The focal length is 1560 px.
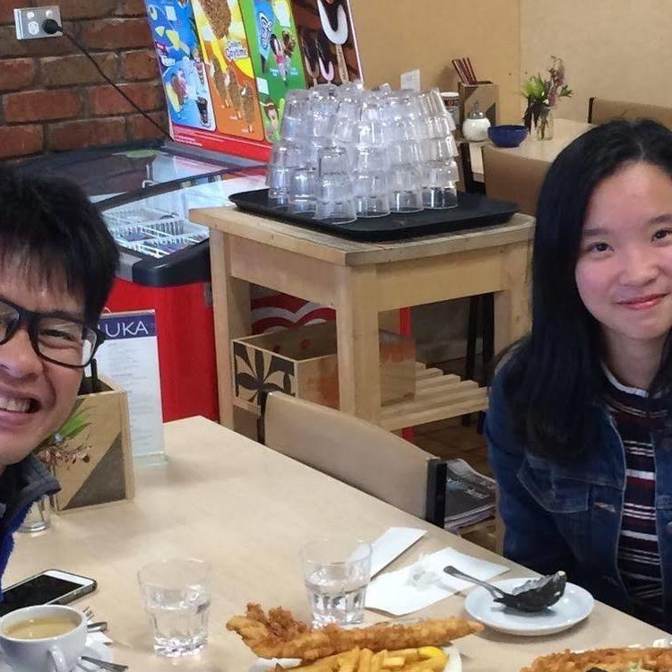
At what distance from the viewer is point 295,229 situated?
3571 mm

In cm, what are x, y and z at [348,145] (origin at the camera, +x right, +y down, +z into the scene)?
(3, -43, 364)

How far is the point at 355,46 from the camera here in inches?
154

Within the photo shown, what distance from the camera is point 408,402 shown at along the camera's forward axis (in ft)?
12.4

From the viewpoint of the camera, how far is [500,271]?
3.62m

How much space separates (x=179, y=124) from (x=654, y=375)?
3.03 metres

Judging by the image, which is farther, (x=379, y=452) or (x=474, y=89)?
(x=474, y=89)

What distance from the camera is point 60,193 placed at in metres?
1.47

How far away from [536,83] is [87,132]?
152cm

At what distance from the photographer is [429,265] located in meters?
3.51

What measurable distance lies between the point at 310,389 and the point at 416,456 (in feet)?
4.62

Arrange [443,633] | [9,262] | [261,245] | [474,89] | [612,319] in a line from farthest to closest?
1. [474,89]
2. [261,245]
3. [612,319]
4. [443,633]
5. [9,262]

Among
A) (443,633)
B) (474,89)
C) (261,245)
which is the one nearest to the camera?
(443,633)

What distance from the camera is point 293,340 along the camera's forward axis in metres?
3.86

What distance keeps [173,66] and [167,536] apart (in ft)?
9.39

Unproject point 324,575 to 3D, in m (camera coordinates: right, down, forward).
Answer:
(-0.01, 0.28, 1.79)

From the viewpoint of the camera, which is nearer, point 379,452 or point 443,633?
point 443,633

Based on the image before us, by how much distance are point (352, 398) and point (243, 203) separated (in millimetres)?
611

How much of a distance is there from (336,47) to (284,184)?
0.42 metres

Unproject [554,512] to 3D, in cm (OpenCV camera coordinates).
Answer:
(30, 24, 212)

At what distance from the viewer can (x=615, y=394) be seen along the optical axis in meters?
2.07

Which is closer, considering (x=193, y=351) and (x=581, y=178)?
(x=581, y=178)

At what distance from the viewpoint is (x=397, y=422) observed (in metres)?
3.63
